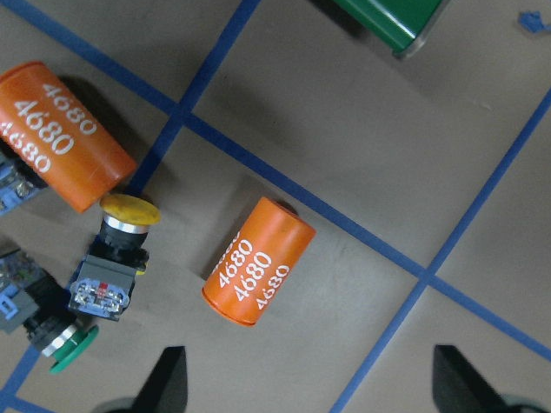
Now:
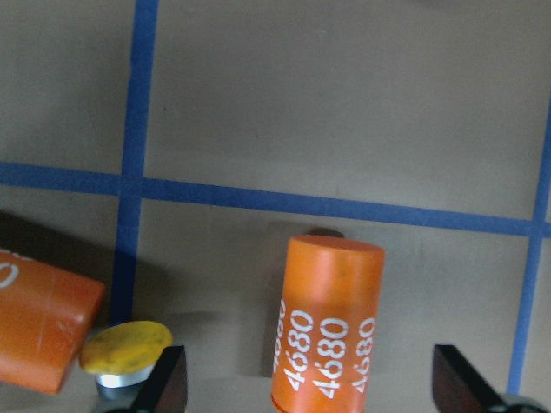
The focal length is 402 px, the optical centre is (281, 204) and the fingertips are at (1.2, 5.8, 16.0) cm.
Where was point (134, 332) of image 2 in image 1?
[139, 203]
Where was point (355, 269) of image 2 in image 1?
[292, 231]
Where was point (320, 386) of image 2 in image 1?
[237, 290]
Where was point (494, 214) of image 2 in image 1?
[403, 252]
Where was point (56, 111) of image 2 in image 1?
[159, 45]
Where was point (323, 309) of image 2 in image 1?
[261, 245]
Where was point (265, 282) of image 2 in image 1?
[232, 218]
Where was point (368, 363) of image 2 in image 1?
[272, 293]
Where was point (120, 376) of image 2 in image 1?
[121, 222]
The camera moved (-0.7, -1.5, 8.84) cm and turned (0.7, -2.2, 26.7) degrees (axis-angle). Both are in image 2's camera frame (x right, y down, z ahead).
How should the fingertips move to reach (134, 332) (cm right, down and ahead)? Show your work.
Same point in image 1: (139, 203)
Lens distortion: small
With the camera's turn undone = (139, 203) rotated by (-0.7, 2.2, -26.7) degrees = (171, 267)
Parallax in y = 267 − 332 = -65 px
Pixels from centre = 267 − 204 = 63 px
Depth = (focal length × move down − pixels from centre × move ahead) ÷ parallax = (402 × (-1.5) − 63 × 8.84) ÷ (-65) = (-603 − 556.92) ÷ (-65) = -1159.92 ÷ (-65) = 17.8 cm
Right of the camera = (x − centre x) × depth ÷ focal length = (134 − 281) × 17.8 ÷ 402 = -6.5 cm
Down from the camera = (y − centre y) × depth ÷ focal length = (332 − 204) × 17.8 ÷ 402 = 5.7 cm
From the fingertips = (right, down, depth) − fingertips = (-6.5, 5.7, 17.8) − (1.2, 5.8, 16.0) = (-7.7, -0.1, 1.8) cm
Between the fingers? no
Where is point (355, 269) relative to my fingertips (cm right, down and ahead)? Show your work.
Same point in image 1: (292, 231)
Lens distortion: small
With the camera's turn undone = (292, 231) rotated by (-0.7, 2.2, -26.7) degrees = (319, 224)
Parallax in y = 224 − 269 = -45 px
Pixels from centre = 224 − 204 = 20 px
Depth = (focal length × move down − pixels from centre × move ahead) ÷ parallax = (402 × (-1.5) − 20 × 8.84) ÷ (-45) = (-603 − 176.8) ÷ (-45) = -779.8 ÷ (-45) = 17.3 cm
Right of the camera = (x − centre x) × depth ÷ focal length = (355 − 281) × 17.3 ÷ 402 = 3.2 cm
Down from the camera = (y − centre y) × depth ÷ focal length = (269 − 204) × 17.3 ÷ 402 = 2.8 cm
From the fingertips = (right, down, depth) − fingertips = (3.2, 2.8, 17.3) − (1.2, 5.8, 16.0) = (2.0, -3.0, 1.3) cm
Between the fingers? no
